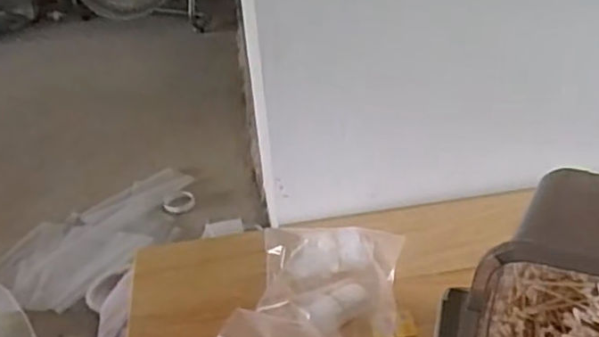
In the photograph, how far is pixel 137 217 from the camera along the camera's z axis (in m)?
1.787

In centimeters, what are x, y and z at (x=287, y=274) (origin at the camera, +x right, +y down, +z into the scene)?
(-1.4, 13.3, 80.2)

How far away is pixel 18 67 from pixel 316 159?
5.528 feet

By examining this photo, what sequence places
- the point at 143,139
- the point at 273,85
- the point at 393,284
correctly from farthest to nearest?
the point at 143,139 > the point at 273,85 > the point at 393,284

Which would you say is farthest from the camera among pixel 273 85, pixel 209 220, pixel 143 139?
pixel 143 139

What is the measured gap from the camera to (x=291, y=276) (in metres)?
0.800

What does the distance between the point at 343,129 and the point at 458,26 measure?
8.10 inches

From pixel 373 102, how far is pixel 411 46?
90mm

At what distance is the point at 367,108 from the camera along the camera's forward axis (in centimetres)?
87.5

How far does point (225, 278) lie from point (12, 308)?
77.4 cm

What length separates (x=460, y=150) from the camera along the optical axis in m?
0.883

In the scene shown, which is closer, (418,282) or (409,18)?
(418,282)

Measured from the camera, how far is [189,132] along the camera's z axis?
2.202 m

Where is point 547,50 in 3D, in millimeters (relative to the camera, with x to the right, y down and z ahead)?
(331, -157, 840)

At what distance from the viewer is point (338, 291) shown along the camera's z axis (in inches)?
28.96

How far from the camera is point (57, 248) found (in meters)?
1.723

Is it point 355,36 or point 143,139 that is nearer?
point 355,36

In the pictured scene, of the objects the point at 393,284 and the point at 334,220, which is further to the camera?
the point at 334,220

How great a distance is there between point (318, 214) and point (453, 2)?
335 millimetres

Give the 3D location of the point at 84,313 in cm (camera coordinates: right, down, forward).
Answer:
(-49.8, 34.0, 153.5)

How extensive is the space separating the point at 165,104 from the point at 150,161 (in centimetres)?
29.9

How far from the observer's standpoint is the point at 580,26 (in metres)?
0.823

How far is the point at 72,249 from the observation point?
170.3 centimetres
